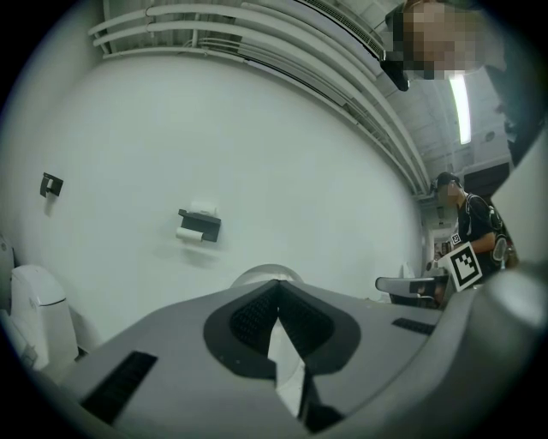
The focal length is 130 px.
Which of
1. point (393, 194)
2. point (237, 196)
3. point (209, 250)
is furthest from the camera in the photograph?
point (393, 194)

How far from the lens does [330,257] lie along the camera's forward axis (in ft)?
2.623

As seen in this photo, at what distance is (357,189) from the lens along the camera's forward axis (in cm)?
104.2

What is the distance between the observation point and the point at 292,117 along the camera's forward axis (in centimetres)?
86.3

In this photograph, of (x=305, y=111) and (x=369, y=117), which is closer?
(x=305, y=111)

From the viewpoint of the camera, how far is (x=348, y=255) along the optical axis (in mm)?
874

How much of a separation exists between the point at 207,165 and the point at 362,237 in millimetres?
1224

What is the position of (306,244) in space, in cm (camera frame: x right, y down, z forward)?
(17.8, 15.2, 73.4)

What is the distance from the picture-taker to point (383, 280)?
0.560 feet

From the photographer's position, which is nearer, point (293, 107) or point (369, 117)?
point (293, 107)

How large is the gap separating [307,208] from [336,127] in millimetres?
1065

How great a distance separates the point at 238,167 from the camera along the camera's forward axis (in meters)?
0.636

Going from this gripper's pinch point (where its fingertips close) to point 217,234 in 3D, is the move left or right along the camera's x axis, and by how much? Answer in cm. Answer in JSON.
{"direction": "left", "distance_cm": 27.3}

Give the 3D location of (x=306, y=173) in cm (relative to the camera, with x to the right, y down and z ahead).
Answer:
(19.5, -29.8, 81.3)

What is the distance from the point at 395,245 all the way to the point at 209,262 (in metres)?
1.987

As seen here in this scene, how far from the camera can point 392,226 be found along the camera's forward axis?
4.289 ft

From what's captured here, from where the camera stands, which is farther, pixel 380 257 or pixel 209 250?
pixel 380 257

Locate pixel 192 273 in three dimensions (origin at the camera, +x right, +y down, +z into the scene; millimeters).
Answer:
(-369, 238, 485)

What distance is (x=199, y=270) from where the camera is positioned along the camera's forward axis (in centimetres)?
49.9

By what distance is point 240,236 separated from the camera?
1.948ft

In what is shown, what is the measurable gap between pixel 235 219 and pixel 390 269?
176.2cm

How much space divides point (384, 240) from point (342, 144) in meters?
1.114

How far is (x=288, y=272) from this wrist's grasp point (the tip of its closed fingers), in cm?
37.3

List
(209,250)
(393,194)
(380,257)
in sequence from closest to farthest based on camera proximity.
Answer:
(209,250)
(380,257)
(393,194)

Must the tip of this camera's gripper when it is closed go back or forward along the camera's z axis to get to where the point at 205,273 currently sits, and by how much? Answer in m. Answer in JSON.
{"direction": "forward", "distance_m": 0.399}

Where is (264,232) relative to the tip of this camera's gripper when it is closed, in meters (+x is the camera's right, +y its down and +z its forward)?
(-0.070, 0.017, 0.533)

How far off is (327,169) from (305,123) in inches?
16.95
